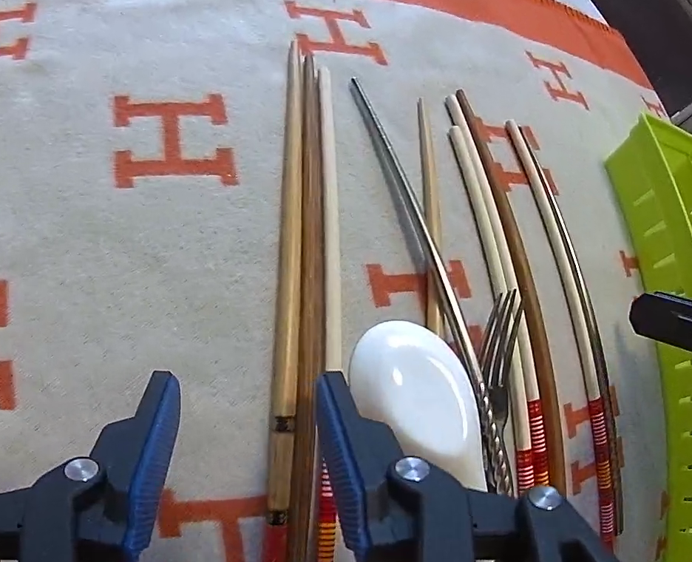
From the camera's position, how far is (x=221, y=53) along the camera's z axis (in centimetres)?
17.9

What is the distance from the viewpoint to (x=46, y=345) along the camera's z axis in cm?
12.0

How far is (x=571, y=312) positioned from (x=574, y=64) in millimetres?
216

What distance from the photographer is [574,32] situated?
32.8cm

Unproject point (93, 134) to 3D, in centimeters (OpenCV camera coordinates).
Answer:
(-9.4, -5.6, 14.7)

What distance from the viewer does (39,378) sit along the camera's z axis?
0.12 meters

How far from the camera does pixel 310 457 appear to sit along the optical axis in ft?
0.46

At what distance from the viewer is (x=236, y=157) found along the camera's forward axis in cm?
16.6

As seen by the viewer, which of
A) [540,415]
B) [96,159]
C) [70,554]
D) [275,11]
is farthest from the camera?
[275,11]

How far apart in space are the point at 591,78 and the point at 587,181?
128 millimetres

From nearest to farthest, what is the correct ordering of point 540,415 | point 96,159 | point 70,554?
point 70,554
point 96,159
point 540,415

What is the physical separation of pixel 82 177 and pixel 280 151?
3.05 inches

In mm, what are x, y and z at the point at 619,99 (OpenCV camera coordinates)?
(243, -146, 316)

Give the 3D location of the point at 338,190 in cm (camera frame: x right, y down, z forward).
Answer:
(-0.2, -3.6, 17.8)

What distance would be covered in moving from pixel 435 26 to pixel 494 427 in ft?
0.73

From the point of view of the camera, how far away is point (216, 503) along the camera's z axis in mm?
127

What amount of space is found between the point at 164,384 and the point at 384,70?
0.18 m

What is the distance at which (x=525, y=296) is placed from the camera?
195 millimetres

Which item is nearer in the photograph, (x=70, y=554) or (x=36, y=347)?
(x=70, y=554)

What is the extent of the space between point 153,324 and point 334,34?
6.61 inches

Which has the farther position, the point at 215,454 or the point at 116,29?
the point at 116,29

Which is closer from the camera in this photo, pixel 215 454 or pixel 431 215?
pixel 215 454

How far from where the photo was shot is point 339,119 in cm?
19.0
